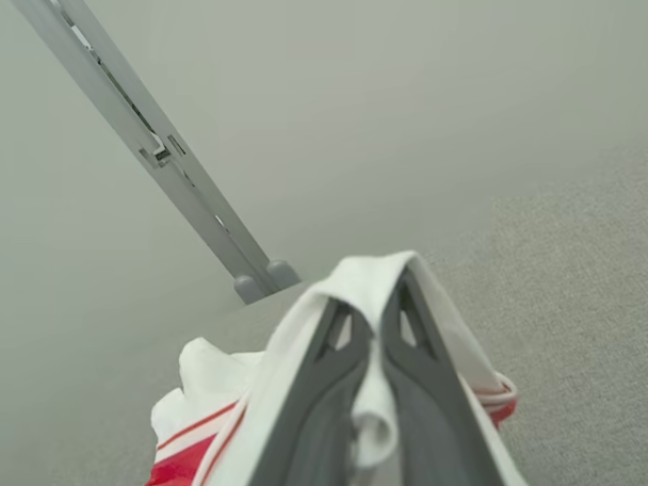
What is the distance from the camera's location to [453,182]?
83.6 centimetres

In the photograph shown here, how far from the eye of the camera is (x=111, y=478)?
1.422 feet

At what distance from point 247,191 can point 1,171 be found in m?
0.37

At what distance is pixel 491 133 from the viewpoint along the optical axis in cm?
79.4

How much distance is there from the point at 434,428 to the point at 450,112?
0.76m

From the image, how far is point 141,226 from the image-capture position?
0.87m

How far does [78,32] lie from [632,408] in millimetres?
760

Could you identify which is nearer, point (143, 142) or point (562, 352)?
point (562, 352)

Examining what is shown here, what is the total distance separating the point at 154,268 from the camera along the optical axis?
907 mm

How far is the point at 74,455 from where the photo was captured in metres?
0.49

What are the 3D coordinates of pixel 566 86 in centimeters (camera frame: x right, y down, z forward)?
(36.0, -23.2, 75.8)

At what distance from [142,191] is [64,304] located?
274 millimetres

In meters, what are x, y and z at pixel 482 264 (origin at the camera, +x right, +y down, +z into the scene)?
(0.129, 0.018, 0.421)

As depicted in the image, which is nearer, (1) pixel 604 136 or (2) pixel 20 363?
(1) pixel 604 136

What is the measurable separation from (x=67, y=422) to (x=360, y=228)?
0.51m

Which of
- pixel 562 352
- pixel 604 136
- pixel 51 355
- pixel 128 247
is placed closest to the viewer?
pixel 562 352

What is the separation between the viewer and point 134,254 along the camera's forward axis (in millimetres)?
893

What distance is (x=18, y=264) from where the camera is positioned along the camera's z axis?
2.944 ft

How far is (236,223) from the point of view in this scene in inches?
34.13

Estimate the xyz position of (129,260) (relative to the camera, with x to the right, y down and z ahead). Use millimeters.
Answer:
(-325, 30, 899)

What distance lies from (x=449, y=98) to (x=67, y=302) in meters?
0.73

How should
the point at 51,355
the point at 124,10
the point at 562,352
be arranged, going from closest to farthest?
1. the point at 562,352
2. the point at 124,10
3. the point at 51,355

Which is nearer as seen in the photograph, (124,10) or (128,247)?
(124,10)
